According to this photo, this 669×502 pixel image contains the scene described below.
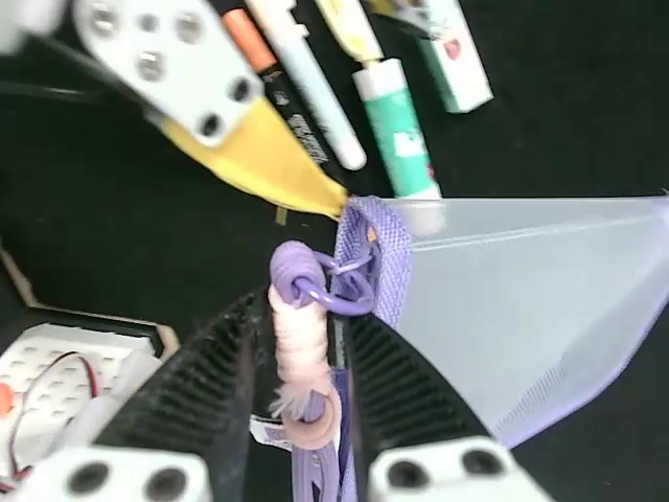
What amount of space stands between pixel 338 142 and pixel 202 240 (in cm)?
8.2

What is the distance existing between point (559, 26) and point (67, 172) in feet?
0.815

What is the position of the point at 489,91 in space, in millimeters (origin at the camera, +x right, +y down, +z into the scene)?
(82, -77, 241)

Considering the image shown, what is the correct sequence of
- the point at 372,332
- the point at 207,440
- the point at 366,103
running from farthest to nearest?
the point at 366,103, the point at 372,332, the point at 207,440

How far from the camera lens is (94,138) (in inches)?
8.45

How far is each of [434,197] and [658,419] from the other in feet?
0.748

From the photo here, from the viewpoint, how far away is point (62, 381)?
0.734 feet

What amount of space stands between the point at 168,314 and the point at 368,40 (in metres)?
0.164

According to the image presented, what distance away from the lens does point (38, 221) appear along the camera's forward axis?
0.721 feet

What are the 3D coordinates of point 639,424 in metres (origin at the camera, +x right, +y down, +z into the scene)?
(0.202, 0.117, 0.308)

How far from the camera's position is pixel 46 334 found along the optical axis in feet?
0.728

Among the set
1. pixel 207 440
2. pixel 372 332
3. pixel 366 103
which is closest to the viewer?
pixel 207 440

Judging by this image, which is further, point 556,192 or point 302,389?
point 556,192

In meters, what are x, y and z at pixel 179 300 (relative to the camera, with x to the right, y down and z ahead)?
(-0.075, 0.028, 0.240)

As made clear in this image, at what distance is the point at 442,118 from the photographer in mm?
240

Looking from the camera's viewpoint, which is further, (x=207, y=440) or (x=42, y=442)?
(x=42, y=442)

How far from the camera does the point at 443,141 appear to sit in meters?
0.243

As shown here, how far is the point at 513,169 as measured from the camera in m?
0.253

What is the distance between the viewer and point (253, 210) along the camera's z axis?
0.771 feet

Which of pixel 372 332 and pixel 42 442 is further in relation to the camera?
pixel 42 442

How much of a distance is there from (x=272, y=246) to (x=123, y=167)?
78 millimetres

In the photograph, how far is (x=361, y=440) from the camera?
0.089m

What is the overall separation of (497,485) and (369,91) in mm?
181
